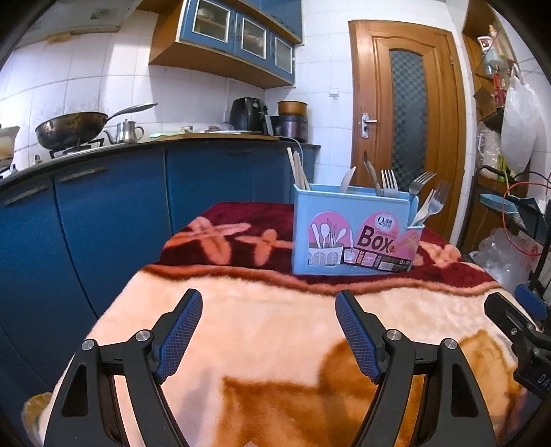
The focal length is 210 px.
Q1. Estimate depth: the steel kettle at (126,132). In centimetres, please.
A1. 75.2 cm

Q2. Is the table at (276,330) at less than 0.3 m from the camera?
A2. Yes

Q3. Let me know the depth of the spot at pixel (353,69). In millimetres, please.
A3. 1100 mm

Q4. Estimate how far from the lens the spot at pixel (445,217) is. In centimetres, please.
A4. 112.0 cm

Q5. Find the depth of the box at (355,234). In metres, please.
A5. 0.241 m

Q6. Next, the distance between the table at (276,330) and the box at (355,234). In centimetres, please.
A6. 14.5 cm

